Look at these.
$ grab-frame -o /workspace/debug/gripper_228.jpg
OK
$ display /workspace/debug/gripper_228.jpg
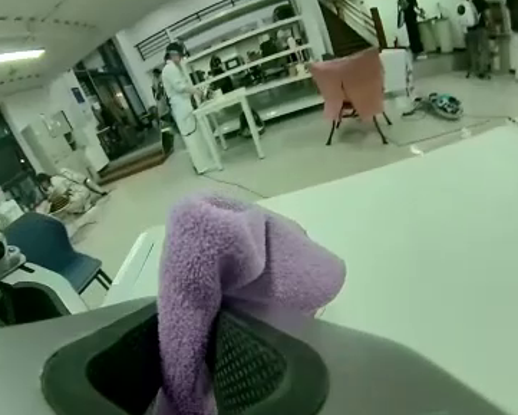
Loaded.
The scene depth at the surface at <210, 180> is 2.4 meters.
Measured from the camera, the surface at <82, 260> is 1.0 meters away.
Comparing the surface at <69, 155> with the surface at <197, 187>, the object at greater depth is the surface at <69, 155>.
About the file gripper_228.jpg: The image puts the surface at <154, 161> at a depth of 3.6 meters.
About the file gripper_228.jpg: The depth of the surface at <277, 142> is 2.7 meters.
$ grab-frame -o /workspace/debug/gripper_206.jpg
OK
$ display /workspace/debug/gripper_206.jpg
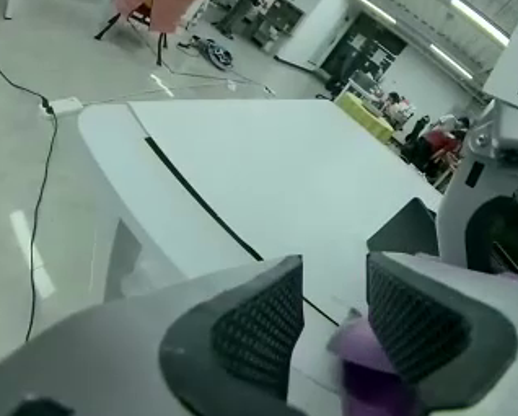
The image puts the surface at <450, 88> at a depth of 3.3 meters.
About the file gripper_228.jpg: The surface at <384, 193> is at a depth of 0.3 meters.
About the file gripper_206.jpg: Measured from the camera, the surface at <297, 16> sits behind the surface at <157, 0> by 2.2 meters.
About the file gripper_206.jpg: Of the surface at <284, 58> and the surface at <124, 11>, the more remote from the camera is the surface at <284, 58>.
